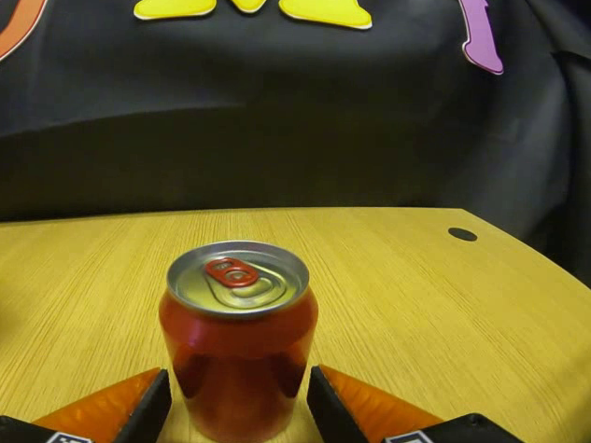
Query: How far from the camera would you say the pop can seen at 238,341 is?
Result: 8 cm
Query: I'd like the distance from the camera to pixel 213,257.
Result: 11 cm
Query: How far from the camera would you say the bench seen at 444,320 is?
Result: 22 cm
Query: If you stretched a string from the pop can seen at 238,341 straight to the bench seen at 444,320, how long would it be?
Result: 21 cm
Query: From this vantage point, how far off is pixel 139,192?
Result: 41 cm
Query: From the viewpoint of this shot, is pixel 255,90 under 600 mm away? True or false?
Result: True
